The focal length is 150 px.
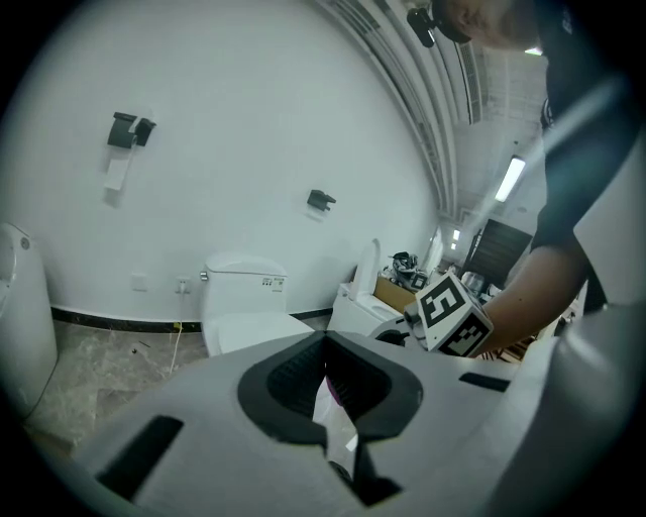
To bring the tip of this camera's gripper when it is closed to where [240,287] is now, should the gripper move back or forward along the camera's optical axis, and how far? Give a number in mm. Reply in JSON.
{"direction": "forward", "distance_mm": 490}

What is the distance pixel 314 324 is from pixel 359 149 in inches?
66.07

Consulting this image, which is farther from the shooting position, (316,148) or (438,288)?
(316,148)

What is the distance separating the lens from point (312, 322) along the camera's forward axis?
4.844 feet

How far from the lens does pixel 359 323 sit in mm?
1138

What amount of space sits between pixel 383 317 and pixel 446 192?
3.001 m

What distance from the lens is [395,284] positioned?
1.413 m

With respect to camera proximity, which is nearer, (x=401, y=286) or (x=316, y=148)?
(x=316, y=148)

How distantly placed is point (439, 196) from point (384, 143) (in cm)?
235.4

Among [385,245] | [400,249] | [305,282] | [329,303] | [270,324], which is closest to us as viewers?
[270,324]

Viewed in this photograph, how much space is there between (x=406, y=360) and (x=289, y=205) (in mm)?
996

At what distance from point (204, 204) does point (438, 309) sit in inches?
36.84

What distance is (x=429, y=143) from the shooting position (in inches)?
63.67

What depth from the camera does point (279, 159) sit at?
0.782 m

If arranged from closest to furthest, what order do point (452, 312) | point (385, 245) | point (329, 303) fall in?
point (452, 312) < point (329, 303) < point (385, 245)

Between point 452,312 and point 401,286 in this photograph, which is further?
point 401,286

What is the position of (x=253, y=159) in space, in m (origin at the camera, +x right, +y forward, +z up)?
(-0.377, 0.699, 0.537)

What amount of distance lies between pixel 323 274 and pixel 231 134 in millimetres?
1204

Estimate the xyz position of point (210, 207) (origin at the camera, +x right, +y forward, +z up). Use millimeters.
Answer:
(-577, 655, 259)

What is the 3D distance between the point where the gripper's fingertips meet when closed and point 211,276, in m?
0.592

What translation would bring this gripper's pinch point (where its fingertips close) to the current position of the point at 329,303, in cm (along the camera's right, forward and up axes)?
(5.6, 150.7, -43.8)

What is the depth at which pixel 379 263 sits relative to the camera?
56.10 inches

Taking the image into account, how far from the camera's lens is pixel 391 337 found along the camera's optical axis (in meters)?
0.214

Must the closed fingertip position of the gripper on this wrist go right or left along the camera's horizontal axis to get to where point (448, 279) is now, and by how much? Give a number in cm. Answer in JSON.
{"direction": "right", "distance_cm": 14.9}

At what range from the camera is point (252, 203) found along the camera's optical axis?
2.603ft

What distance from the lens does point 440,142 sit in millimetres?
1403

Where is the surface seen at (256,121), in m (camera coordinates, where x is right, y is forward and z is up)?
(-0.356, 0.614, 0.731)
